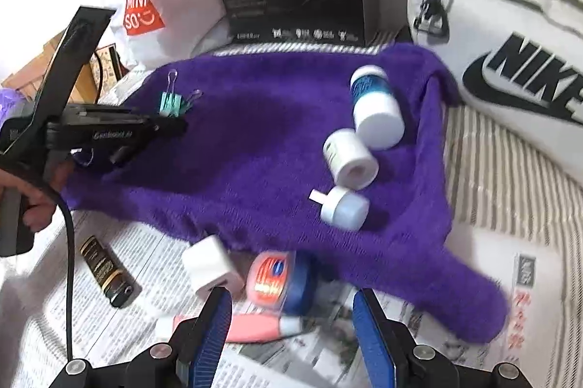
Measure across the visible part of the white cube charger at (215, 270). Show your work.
Real size ≈ 2.8 cm
Endpoints: (190, 286), (232, 261)
Apparent size = √((232 − 190)² + (286 − 261)²) = 49 px
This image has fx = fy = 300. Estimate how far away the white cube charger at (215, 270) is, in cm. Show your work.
Depth = focal length × real size / apparent size = 300 × 2.8 / 49 = 17.1 cm
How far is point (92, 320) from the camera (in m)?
0.177
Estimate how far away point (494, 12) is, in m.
0.152
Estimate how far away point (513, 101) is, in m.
0.182
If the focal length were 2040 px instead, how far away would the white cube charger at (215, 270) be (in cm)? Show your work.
Depth = focal length × real size / apparent size = 2040 × 2.8 / 49 = 116.6 cm
